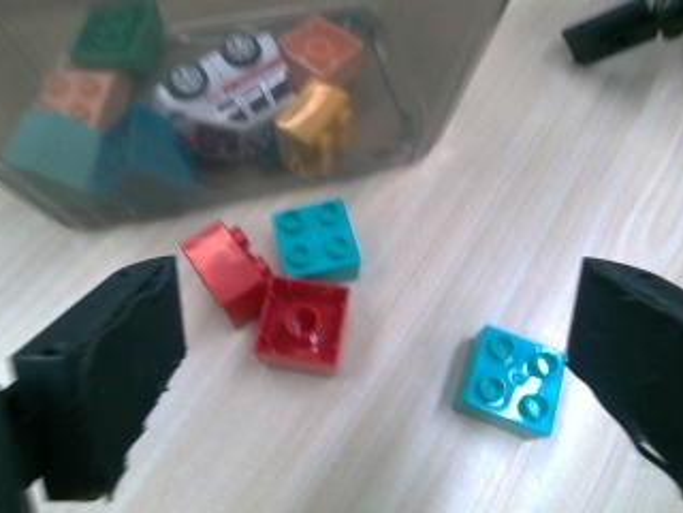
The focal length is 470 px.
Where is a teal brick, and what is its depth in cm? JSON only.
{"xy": [316, 238], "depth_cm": 19.5}
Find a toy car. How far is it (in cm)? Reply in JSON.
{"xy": [231, 82], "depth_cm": 14.9}
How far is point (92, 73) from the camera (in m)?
0.132
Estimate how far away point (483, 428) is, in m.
0.181
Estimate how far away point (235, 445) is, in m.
0.178
